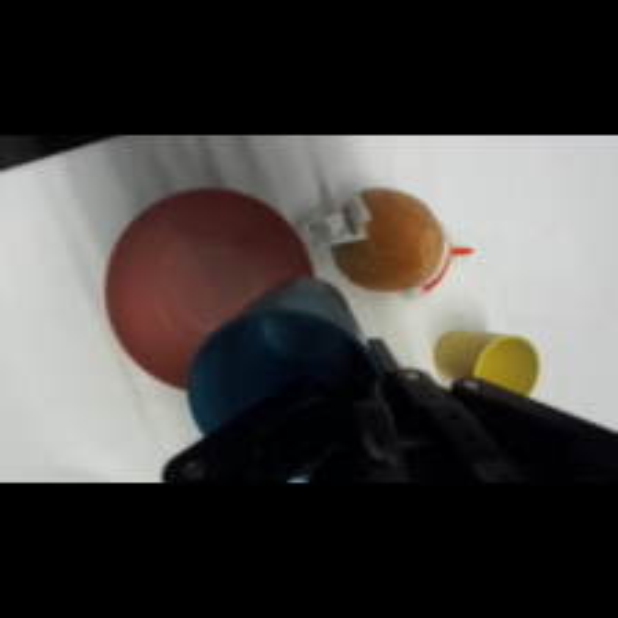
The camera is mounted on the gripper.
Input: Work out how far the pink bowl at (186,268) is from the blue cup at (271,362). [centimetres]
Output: 18.7
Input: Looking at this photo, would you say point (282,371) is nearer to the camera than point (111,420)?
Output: yes
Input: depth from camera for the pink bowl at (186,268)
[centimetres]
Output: 32.9
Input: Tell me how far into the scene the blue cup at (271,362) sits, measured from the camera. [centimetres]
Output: 18.9
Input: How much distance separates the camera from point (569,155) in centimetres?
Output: 43.2
